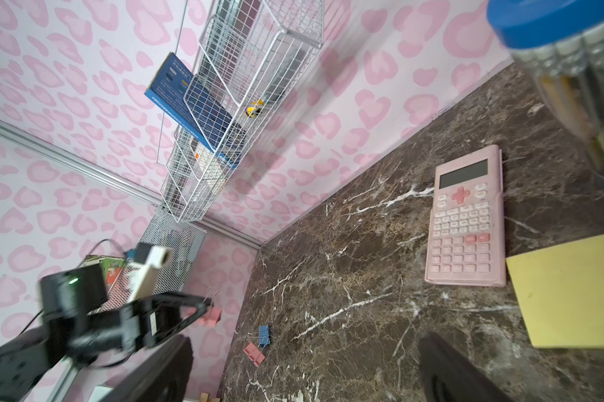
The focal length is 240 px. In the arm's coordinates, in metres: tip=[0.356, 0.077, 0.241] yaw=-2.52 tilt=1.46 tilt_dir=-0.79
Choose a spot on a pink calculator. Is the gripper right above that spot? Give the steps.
Pink calculator: pixel (465, 255)
Where the gripper would land: below the image
Gap right in the image ≈ 0.025 m
Gap up in the image ≈ 0.142 m
Image right, in the arm's axes = (cos(yaw), sin(yaw)) = (cos(-2.52), sin(-2.52)) = (-0.813, -0.582)
Image up, in the arm's axes = (-sin(yaw), cos(yaw)) = (0.582, -0.813)
Move = gap right × image right + gap up × image up = 0.025 × (-0.813, -0.582) + 0.142 × (0.582, -0.813) = (0.062, -0.130) m
Target = tip + move = (0.356, 0.077) + (0.062, -0.130) = (0.418, -0.053) m
Length of the move = √(0.062² + (-0.130)²) = 0.144 m
Lined up (within 0.02 m)? 0.144 ≥ 0.02, so no
